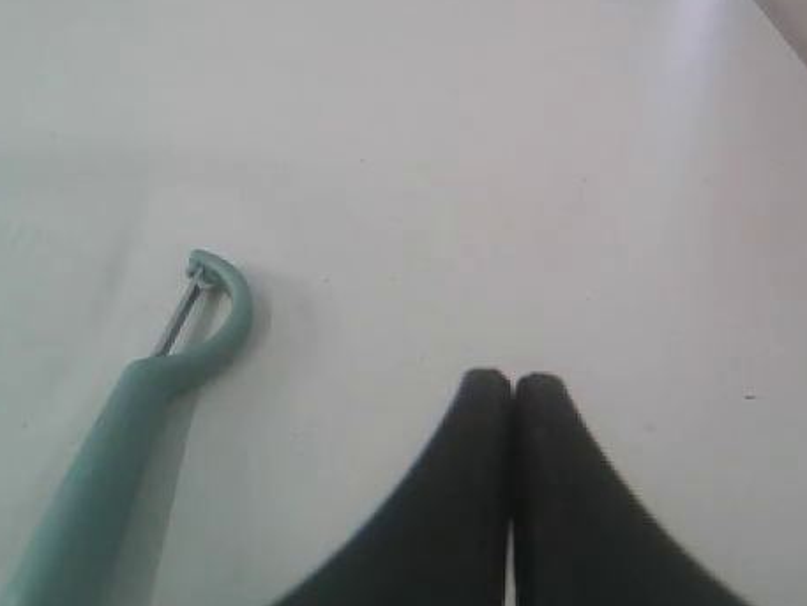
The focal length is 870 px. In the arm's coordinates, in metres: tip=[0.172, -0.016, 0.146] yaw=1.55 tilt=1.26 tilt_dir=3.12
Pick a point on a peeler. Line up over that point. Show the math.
Peeler: at (119, 462)
Where the gripper would land: below the picture
Gap right in the picture: about -0.116 m
Gap up in the picture: about 0.088 m
Picture right, in the arm's axes = (cos(yaw), sin(yaw)) = (cos(1.55), sin(1.55)) = (0.021, 1.000)
Picture up, in the arm's axes = (-sin(yaw), cos(yaw)) = (-1.000, 0.021)
Move = gap right * picture right + gap up * picture up = -0.116 * (0.021, 1.000) + 0.088 * (-1.000, 0.021) = (-0.090, -0.114) m
Goal = tip + move = (0.172, -0.016) + (-0.090, -0.114) = (0.082, -0.130) m
Length of the move = sqrt((-0.090)^2 + (-0.114)^2) = 0.145 m
Lined up before the move (within 0.02 m)? 0.145 >= 0.02, so no
